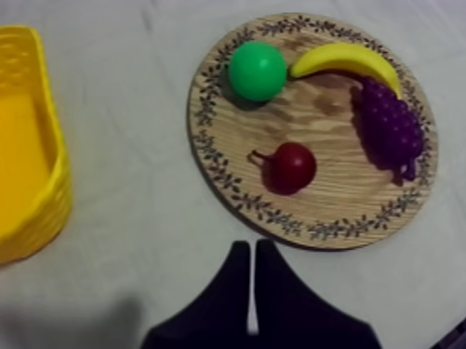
Can you measure the round wooden board @ [331, 200] to the green pear @ [257, 71]? Tell me briefly.
Straight line: 16.3 cm.
Does the green pear surpass 3 cm in width? Return a boolean.
True
Say the depth of the small red fruit. Tell me briefly.
35.6 cm.
What's the camera depth reading for the round wooden board? Tell me briefly.
Maybe 39.2 cm.
